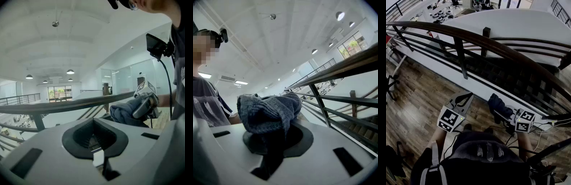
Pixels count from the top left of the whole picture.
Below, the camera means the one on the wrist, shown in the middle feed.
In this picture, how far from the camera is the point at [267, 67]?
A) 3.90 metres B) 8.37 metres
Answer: A)
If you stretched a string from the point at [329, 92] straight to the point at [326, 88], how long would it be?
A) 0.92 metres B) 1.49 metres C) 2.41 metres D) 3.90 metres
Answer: D)
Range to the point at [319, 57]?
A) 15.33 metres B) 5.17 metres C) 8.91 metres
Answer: B)
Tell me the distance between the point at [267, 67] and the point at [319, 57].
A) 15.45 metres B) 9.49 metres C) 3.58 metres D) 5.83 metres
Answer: D)
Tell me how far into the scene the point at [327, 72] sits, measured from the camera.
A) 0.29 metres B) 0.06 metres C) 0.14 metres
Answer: A)
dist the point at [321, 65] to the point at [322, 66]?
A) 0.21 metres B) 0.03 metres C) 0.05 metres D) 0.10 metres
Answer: A)
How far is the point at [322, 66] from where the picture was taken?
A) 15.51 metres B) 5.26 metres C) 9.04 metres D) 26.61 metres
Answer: B)
